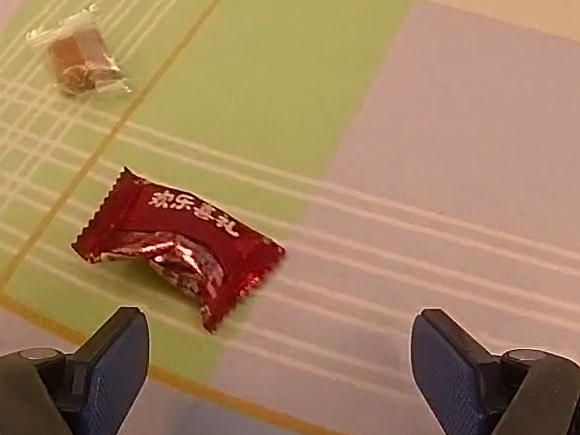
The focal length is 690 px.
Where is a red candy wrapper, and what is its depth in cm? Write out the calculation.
Pixel: (201, 250)
Edge pixels: (101, 204), (250, 291)
Size in pixels = √((250 − 101)² + (291 − 204)²) = 173 px
Real size ≈ 5.1 cm
Depth = focal length × real size ÷ size in pixels = 690 × 5.1 ÷ 173 = 20.3 cm
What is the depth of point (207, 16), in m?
0.269
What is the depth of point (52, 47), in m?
0.245
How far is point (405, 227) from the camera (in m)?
0.208
